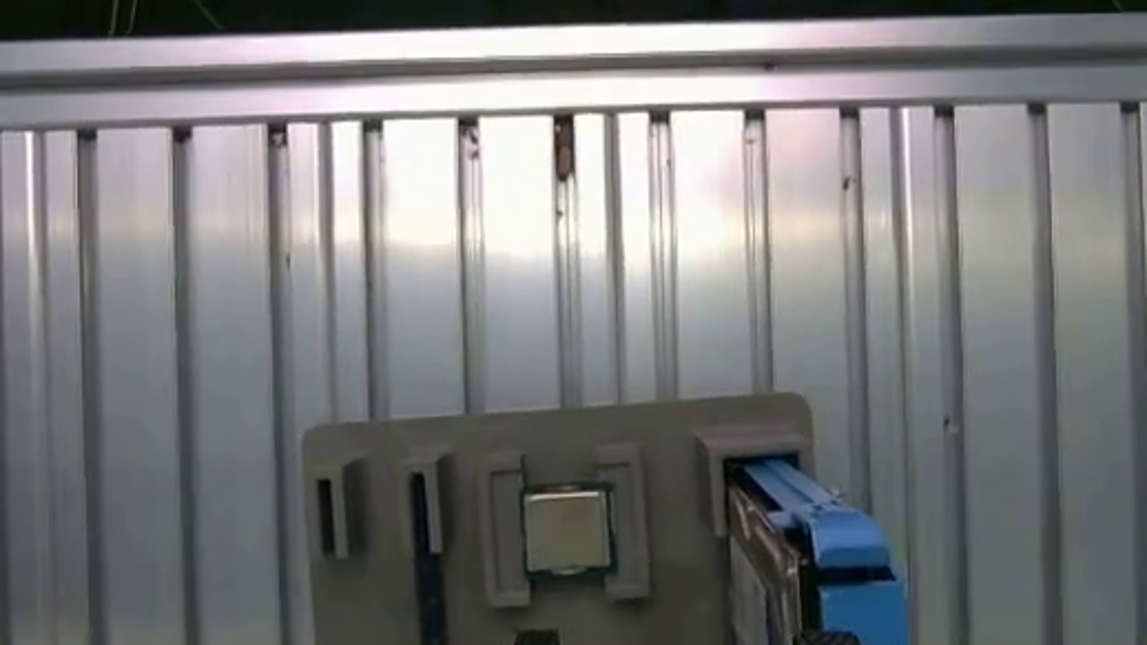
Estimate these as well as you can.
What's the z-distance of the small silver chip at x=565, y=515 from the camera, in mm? 343
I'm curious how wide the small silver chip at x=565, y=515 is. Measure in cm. 3
